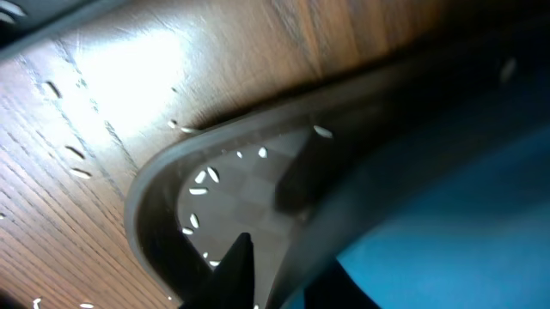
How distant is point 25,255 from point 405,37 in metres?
0.181

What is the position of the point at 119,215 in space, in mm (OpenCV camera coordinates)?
(-63, 26, 115)

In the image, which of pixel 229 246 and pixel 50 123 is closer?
pixel 50 123

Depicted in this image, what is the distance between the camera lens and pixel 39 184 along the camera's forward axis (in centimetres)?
10.8

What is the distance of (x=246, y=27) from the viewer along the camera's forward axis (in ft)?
0.254

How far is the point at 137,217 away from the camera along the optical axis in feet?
0.341

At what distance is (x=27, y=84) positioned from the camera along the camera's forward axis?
87 millimetres

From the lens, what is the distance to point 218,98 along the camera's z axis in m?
0.088

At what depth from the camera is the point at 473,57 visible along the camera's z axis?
76mm

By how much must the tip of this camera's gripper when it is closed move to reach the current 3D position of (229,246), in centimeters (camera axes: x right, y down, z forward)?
(-1.9, 0.6, 2.6)

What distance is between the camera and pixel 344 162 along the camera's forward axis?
0.097 meters

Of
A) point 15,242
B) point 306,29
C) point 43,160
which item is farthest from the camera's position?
point 15,242

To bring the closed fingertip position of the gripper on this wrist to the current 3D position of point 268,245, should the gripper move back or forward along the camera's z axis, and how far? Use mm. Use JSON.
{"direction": "forward", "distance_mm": 24}

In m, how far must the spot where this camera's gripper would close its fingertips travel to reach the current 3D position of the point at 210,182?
0.034

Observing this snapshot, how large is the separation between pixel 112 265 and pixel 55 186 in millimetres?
49

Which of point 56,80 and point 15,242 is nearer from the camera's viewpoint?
point 56,80

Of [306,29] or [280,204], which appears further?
[280,204]

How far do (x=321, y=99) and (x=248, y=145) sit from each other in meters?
0.028

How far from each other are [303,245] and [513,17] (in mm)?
86

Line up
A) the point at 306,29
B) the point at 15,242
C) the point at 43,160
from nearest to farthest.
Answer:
the point at 306,29, the point at 43,160, the point at 15,242

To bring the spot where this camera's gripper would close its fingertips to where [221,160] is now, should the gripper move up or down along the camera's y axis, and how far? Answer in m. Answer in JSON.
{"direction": "up", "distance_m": 0.032}

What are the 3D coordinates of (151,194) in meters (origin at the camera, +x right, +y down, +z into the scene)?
(-0.045, 0.015, 0.103)

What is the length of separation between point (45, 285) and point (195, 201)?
10.5 cm

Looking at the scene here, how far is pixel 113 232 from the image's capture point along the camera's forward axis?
0.396ft

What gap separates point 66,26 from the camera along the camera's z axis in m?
0.077

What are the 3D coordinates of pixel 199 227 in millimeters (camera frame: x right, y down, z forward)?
(-30, 30, 115)
